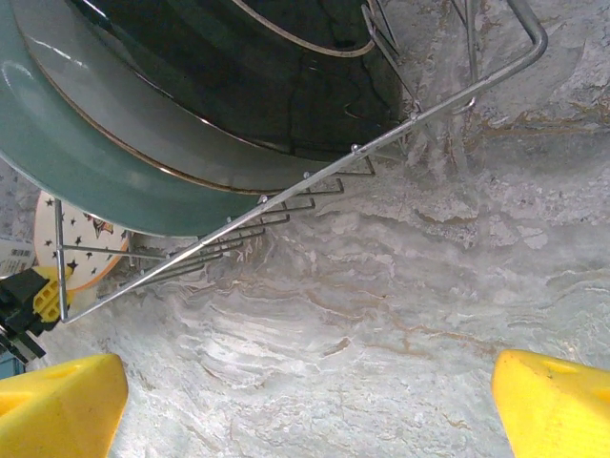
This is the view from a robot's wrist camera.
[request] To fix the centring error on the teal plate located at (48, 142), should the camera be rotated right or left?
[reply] left
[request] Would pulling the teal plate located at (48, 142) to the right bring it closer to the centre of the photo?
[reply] yes
